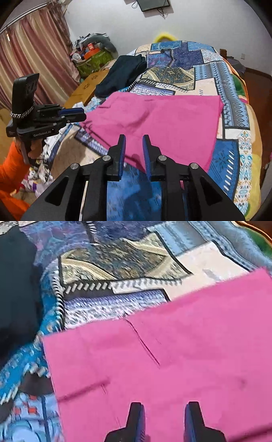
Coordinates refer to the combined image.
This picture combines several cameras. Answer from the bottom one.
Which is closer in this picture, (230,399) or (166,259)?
(230,399)

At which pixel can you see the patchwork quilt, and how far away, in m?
(124, 230), 0.598 m

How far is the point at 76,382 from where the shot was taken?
0.209 metres

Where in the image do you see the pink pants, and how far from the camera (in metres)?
[204, 362], 0.225 metres

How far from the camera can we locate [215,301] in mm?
319

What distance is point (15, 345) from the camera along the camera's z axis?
13.08 inches

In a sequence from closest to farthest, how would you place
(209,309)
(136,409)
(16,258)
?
(136,409) → (209,309) → (16,258)

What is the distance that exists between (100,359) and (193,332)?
0.342 feet

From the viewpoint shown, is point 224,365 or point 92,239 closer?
point 224,365

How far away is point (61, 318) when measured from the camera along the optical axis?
0.324m

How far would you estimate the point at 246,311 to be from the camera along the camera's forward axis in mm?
300

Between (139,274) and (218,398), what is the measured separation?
11.66 inches

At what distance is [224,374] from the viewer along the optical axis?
0.684 feet

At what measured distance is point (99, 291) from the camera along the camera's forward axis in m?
0.388

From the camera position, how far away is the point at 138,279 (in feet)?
1.380

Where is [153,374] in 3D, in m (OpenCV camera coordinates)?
(0.015, 0.037, 0.213)

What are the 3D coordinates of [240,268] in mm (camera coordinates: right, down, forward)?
(194, -122, 431)

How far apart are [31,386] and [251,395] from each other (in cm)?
20.4

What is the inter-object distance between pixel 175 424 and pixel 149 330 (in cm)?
12.3
